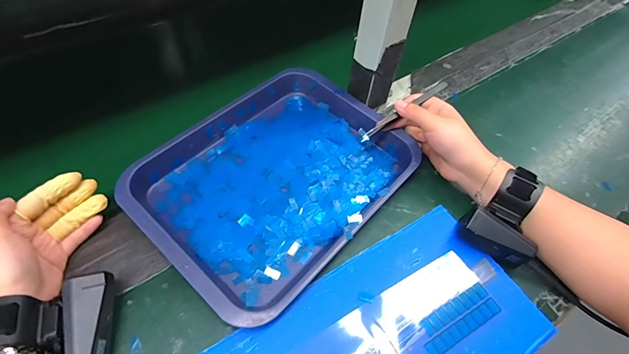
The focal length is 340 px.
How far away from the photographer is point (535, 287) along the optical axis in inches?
13.61

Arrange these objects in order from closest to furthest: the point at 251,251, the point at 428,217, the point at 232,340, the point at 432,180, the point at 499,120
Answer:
the point at 232,340
the point at 251,251
the point at 428,217
the point at 432,180
the point at 499,120

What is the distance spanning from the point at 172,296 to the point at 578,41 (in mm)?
788

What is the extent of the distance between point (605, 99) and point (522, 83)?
0.423 ft

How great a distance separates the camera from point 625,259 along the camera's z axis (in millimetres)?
304

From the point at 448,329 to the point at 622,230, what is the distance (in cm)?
19.3

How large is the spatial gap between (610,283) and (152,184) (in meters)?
0.458

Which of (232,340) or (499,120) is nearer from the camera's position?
(232,340)

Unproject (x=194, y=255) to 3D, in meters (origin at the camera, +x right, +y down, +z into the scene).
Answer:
(-0.116, 0.076, 0.329)

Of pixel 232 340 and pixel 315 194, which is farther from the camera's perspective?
pixel 315 194

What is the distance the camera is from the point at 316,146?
0.417 m

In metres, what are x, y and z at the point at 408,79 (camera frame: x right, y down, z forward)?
(0.143, -0.149, 0.523)

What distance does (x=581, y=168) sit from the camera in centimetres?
44.4

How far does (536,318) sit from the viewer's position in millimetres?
318

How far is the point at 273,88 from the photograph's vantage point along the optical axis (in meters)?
0.454

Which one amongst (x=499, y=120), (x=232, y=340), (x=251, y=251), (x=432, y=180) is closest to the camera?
(x=232, y=340)

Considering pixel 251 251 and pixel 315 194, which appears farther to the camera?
pixel 315 194

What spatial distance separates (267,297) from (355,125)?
0.780 feet

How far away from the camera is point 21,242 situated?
27.2cm

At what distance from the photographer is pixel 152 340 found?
292 mm

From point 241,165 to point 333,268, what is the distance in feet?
0.512

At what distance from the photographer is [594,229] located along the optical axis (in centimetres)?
32.4

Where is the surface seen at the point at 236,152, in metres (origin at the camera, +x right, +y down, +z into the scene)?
(-0.092, -0.029, 0.405)
